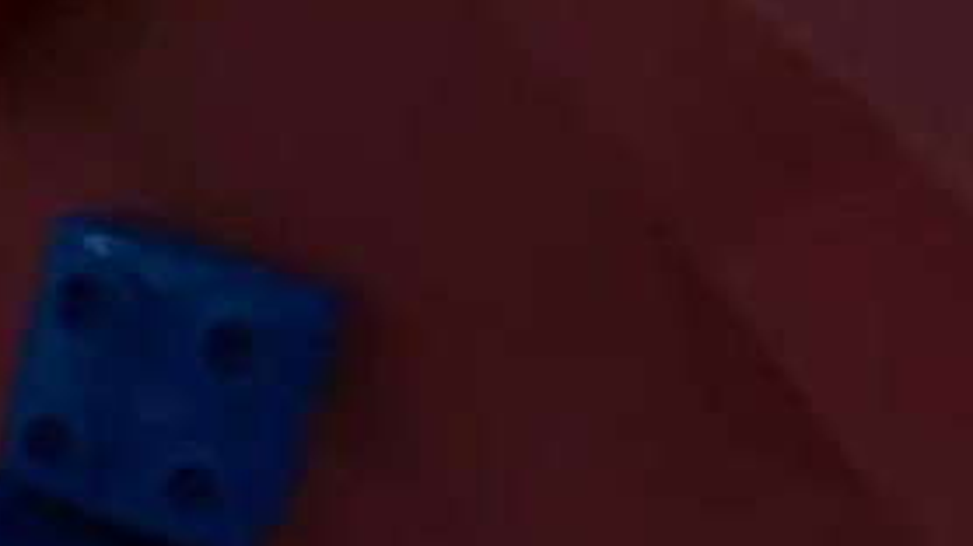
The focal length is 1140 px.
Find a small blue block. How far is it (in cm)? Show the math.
Pixel: (180, 337)
Edge pixels: (21, 350), (301, 428)
Span in pixels = √((301 − 21)² + (428 − 350)²) = 291 px
Physical span ≈ 3.2 cm
Distance = focal length × physical span / span in pixels = 1140 × 3.2 / 291 = 12.5 cm
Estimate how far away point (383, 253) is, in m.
0.141
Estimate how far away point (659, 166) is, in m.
0.135
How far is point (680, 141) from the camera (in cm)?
13.4
